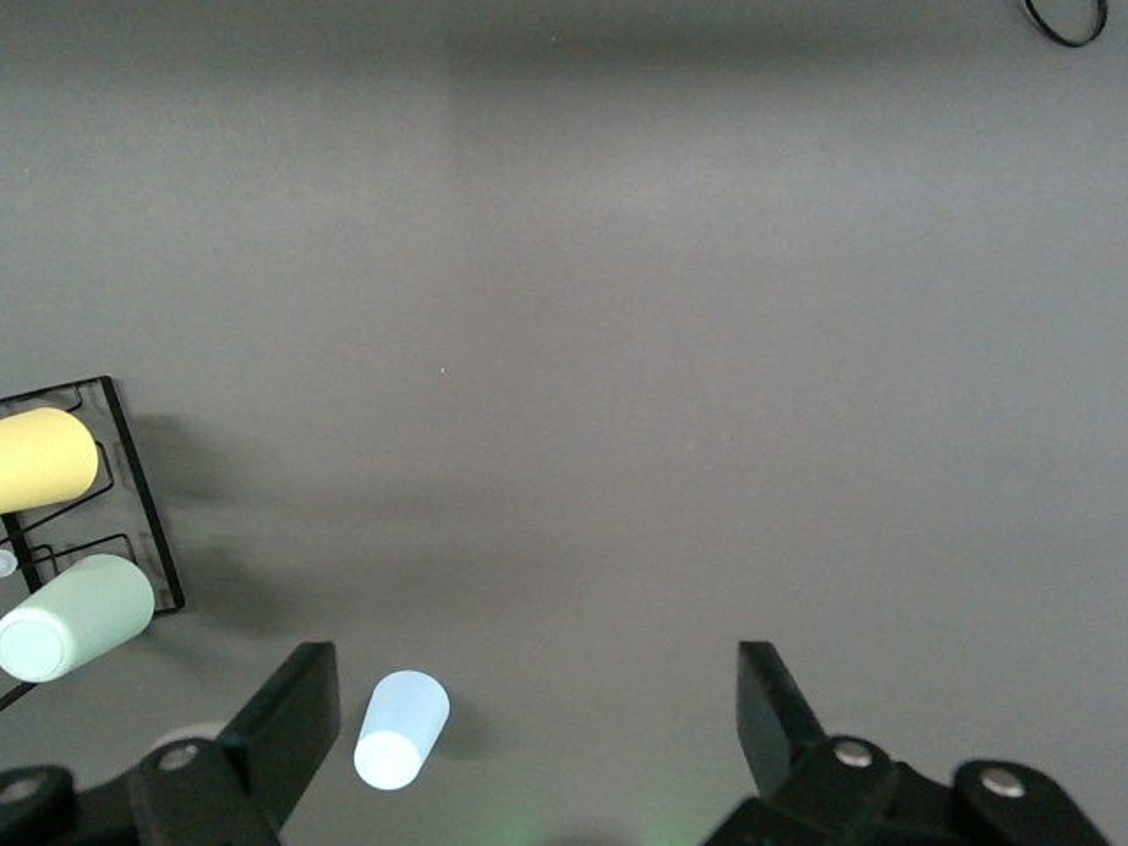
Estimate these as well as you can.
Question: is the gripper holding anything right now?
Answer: no, its jaws are open and not holding anything.

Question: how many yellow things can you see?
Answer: just one

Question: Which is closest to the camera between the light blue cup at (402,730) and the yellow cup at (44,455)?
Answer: the yellow cup

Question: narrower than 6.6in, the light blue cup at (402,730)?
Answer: yes

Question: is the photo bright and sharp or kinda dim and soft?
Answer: it's a bit dim and slightly soft, with some grain.

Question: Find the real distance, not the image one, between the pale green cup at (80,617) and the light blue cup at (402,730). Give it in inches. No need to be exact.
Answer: 10in

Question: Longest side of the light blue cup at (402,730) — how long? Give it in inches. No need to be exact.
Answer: 4in

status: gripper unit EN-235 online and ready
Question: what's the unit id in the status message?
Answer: the unit id is EN-235.

